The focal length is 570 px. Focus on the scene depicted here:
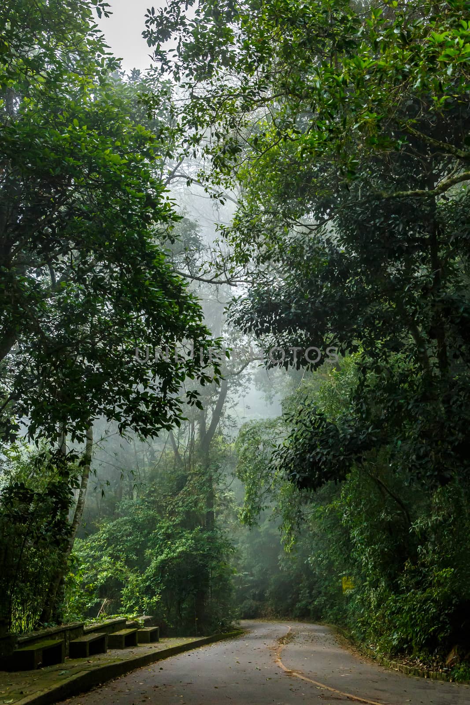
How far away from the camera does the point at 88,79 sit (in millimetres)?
8719

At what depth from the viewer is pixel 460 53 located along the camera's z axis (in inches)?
197

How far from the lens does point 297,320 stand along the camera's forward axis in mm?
10586

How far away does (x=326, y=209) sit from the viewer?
11164mm

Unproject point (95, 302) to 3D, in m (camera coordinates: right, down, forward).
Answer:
(-2.21, -0.79, 9.12)

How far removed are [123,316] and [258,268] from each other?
5.44m

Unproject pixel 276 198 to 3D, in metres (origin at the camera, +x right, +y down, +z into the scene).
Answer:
(0.77, -2.86, 10.65)

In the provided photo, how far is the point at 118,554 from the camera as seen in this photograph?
21.0 m

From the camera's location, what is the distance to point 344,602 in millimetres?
21938

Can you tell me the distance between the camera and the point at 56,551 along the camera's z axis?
30.1 feet

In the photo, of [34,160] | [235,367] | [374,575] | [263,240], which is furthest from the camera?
[235,367]

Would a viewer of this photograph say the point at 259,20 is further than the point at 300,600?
No

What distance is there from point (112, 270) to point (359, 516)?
796 cm

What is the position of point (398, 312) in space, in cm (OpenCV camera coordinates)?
(283, -70, 994)

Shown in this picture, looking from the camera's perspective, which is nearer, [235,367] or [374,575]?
[374,575]

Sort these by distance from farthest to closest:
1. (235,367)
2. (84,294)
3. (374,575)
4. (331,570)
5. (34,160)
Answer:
(235,367), (331,570), (374,575), (84,294), (34,160)

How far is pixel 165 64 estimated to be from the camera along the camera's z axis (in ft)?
38.1

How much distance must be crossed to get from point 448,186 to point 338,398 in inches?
278

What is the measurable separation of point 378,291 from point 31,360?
21.0ft

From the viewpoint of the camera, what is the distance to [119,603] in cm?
2202

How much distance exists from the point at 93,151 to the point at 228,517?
2936cm

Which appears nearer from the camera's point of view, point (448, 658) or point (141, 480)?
point (448, 658)

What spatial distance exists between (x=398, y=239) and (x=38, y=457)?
707 centimetres
